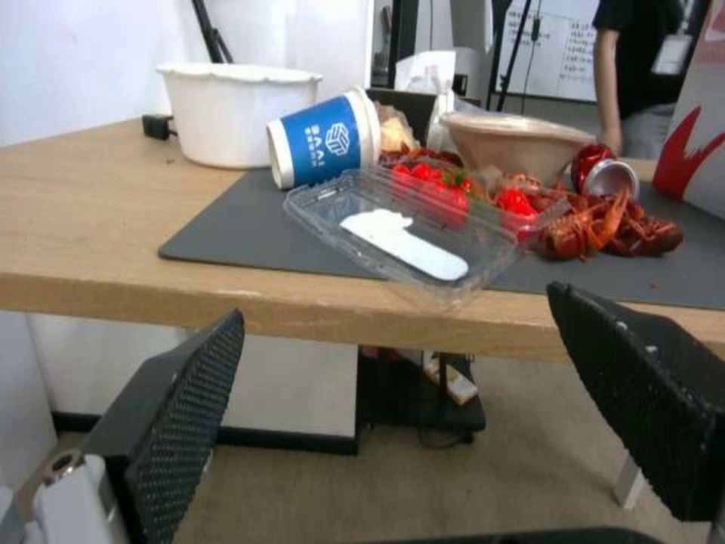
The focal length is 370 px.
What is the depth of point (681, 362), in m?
0.073
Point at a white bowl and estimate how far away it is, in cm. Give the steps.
Location: (514, 144)
Edge pixels: (451, 134), (573, 156)
Size in pixels = sqrt((573 - 451)^2 + (156 - 134)^2) = 124 px
Actual size: about 14.0 cm
Distance from the camera = focal length * actual size / size in pixels = 370 * 14.0 / 124 = 41.8 cm
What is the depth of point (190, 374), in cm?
8.9
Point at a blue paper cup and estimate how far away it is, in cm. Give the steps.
Location: (328, 138)
Edge pixels: (270, 155), (378, 121)
Size in pixels = sqrt((378 - 270)^2 + (155 - 121)^2) = 113 px
Actual size: about 12.3 cm
Distance from the camera = focal length * actual size / size in pixels = 370 * 12.3 / 113 = 40.3 cm
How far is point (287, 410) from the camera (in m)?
1.063
